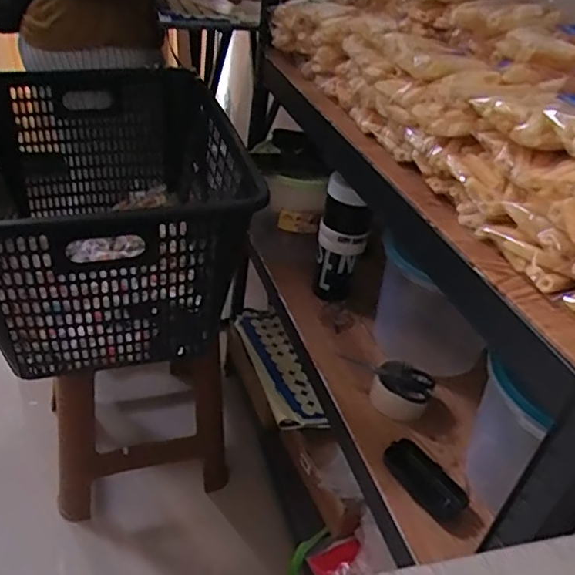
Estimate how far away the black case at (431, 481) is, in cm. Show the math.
Edge pixels: (389, 445), (459, 516)
Physical span ≈ 13.0 cm
Span in the image = √((459 − 389)² + (516 − 445)²) = 100 px
Focal length ≈ 570 px
Distance from the camera = focal length × physical span / span in the image = 570 × 13.0 / 100 = 74.1 cm
